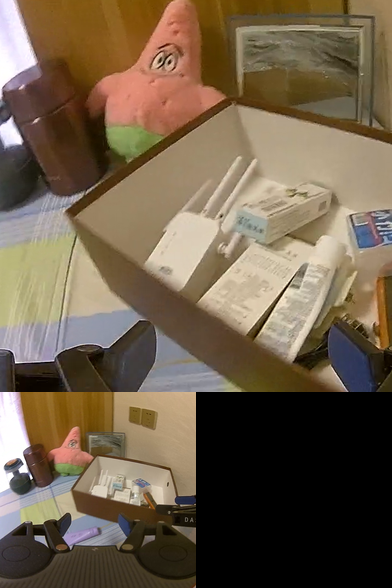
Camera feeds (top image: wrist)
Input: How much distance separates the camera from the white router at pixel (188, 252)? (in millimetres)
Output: Looks like 394 millimetres.
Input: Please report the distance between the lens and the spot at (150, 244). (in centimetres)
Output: Its depth is about 44.7 centimetres.
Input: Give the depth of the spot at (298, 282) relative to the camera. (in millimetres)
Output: Depth: 334 millimetres.
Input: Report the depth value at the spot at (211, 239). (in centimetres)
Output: About 39.4 centimetres from the camera.
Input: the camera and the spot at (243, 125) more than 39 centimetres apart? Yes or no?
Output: yes
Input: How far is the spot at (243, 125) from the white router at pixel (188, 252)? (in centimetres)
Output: Somewhere around 18.4 centimetres.
